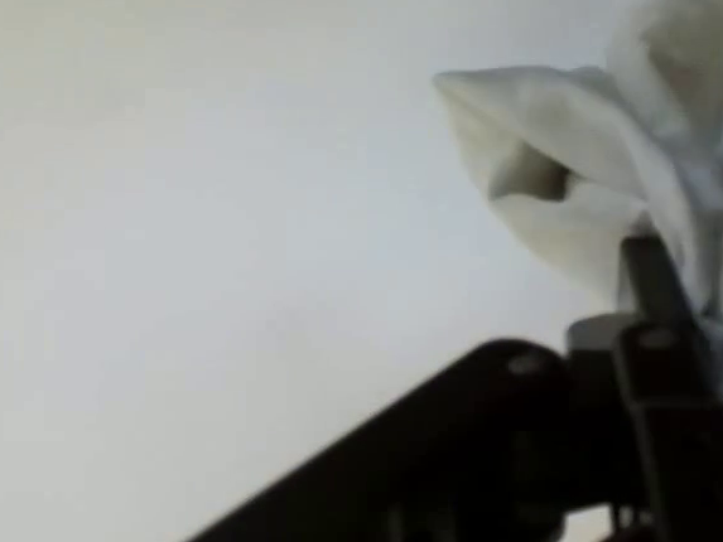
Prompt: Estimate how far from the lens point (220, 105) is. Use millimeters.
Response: 597 mm

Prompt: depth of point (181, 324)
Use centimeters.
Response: 56.3 cm

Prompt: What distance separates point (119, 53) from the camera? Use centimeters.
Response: 63.2 cm

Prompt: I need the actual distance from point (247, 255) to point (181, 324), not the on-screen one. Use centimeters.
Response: 5.5 cm

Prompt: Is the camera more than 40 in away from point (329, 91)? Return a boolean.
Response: false

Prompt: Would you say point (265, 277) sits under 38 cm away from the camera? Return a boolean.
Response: false

